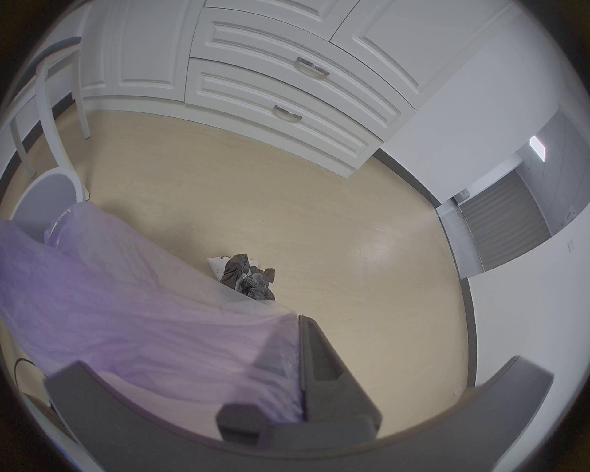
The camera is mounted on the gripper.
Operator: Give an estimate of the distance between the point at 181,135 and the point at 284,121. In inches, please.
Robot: ~15.4 in
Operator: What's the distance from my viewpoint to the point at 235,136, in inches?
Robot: ~22.0 in
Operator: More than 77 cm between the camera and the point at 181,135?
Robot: Nope
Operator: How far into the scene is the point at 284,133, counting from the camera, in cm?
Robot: ~57.3 cm
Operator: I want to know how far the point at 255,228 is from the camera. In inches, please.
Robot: ~17.0 in
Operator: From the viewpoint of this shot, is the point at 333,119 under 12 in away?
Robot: Nope
